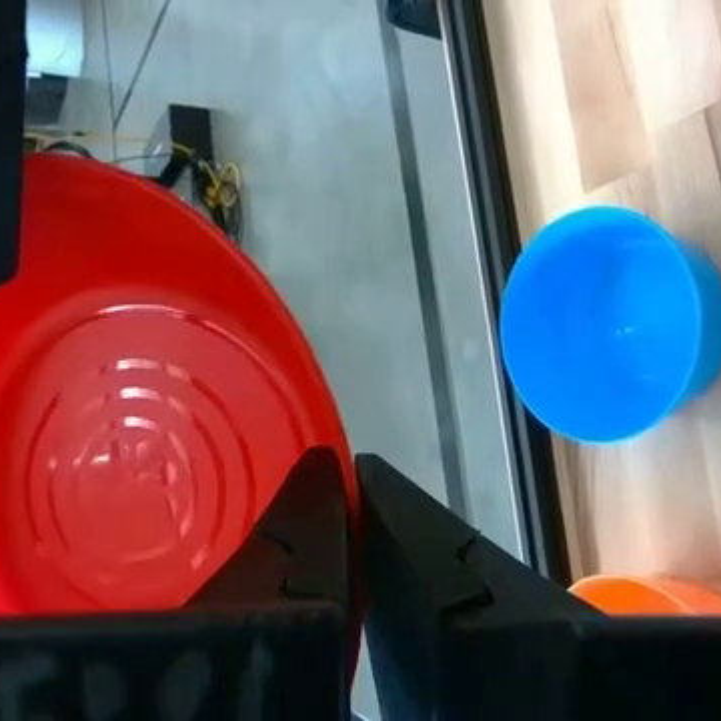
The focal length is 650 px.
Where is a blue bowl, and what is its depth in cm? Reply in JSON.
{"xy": [617, 319], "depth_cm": 35.9}
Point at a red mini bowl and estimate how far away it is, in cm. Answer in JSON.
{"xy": [13, 451], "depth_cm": 14.5}
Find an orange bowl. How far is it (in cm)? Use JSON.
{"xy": [617, 593], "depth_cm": 33.2}
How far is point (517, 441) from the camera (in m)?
0.41
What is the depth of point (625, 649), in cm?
3.6
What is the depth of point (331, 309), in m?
2.32
